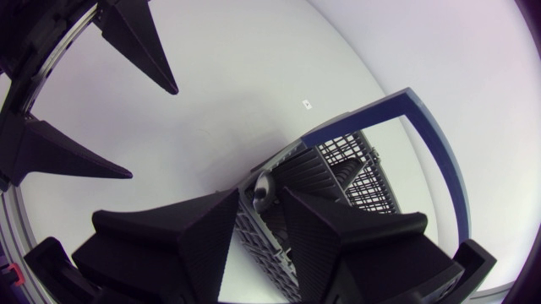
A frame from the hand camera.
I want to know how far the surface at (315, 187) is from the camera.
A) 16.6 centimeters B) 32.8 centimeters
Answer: A) 16.6 centimeters
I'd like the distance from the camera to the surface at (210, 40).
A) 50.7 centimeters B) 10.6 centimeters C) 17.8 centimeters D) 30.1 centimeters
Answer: D) 30.1 centimeters
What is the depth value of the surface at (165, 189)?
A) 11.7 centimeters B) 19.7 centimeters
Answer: B) 19.7 centimeters
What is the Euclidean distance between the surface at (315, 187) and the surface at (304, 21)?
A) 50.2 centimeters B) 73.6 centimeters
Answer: A) 50.2 centimeters
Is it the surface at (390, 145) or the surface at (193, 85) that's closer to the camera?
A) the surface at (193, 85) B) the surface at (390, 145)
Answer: A) the surface at (193, 85)
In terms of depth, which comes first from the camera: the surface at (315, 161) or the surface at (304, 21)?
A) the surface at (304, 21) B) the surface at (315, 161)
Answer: B) the surface at (315, 161)
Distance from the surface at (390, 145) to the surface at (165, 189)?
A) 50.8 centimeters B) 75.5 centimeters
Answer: A) 50.8 centimeters
